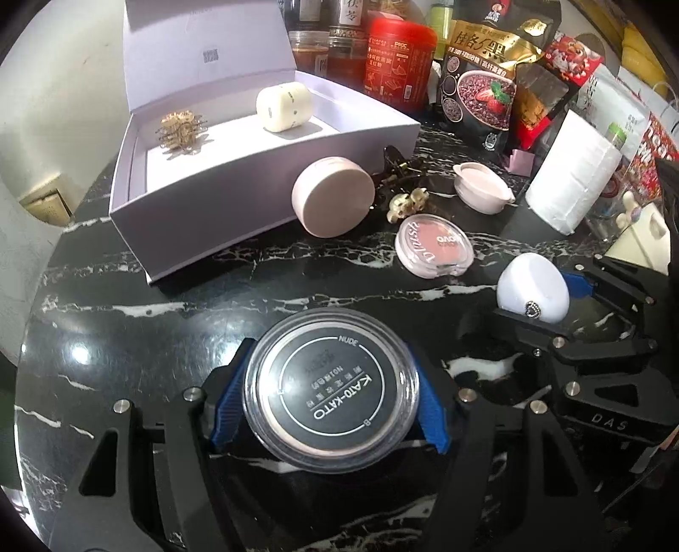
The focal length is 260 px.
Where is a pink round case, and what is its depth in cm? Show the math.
Location: (333, 202)
Endpoints: (302, 225), (360, 167)
Size in pixels = √((360 − 302)² + (225 − 167)²) = 82 px
Physical size ≈ 4.7 cm
Depth = focal length × physical size ÷ size in pixels = 260 × 4.7 ÷ 82 = 14.9 cm
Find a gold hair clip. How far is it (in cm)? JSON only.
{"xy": [183, 130], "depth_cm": 21.2}
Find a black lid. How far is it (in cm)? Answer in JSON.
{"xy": [331, 389], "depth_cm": 8.5}
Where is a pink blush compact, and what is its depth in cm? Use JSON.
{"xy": [433, 246], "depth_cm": 16.2}
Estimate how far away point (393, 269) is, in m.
0.161
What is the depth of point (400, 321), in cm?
14.0
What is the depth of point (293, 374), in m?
0.087
